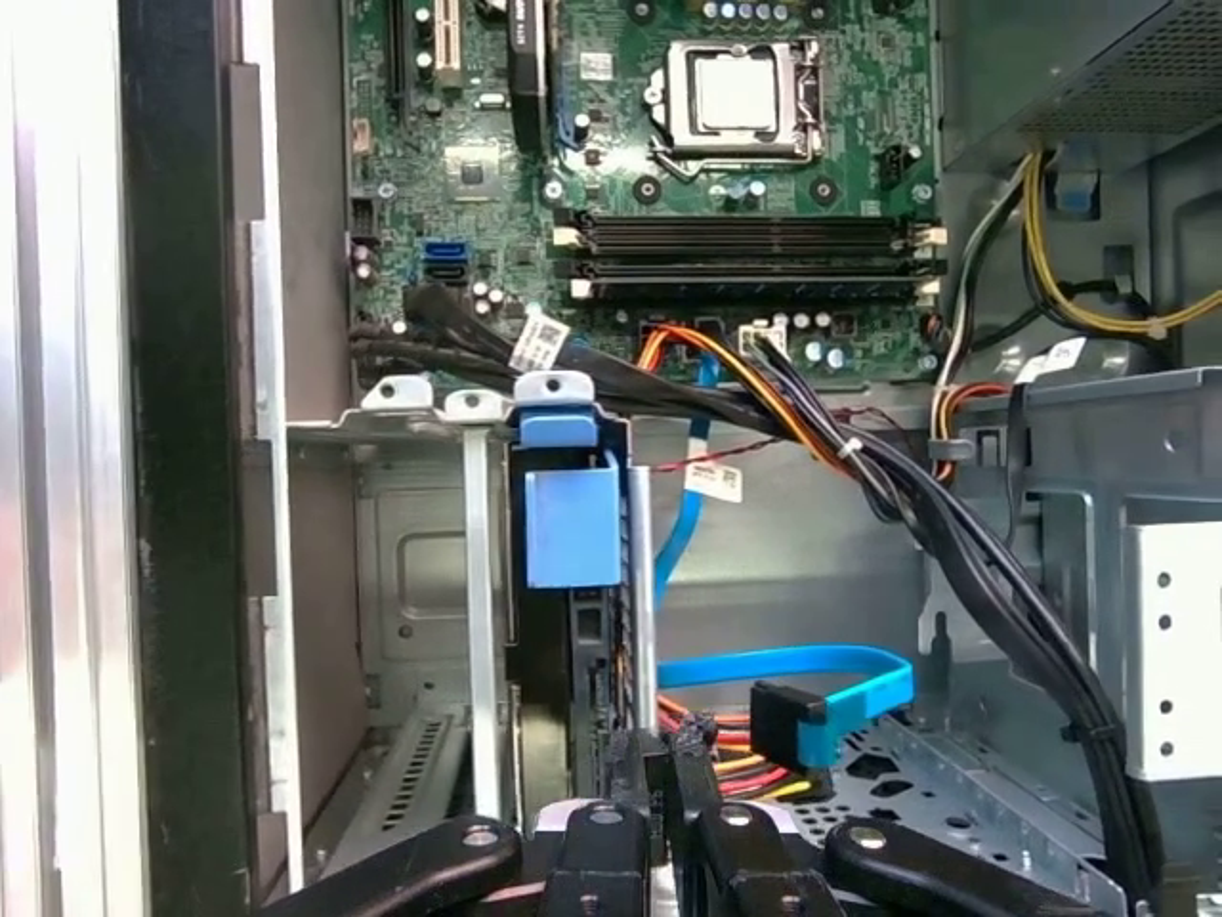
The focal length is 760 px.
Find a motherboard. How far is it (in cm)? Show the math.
Location: (621, 167)
Edge pixels: (352, 193), (936, 193)
Size in pixels = 936 - 352 = 584 px
Actual size ~ 24.1 cm
Distance = focal length * actual size / size in pixels = 760 * 24.1 / 584 = 31.4 cm
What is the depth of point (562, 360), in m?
0.240
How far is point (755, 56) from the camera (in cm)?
30.9
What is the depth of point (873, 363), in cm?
31.9
